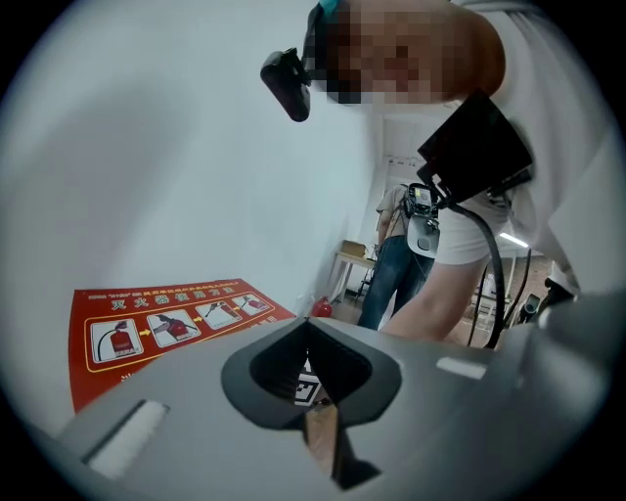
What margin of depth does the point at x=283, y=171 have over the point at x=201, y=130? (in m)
0.232
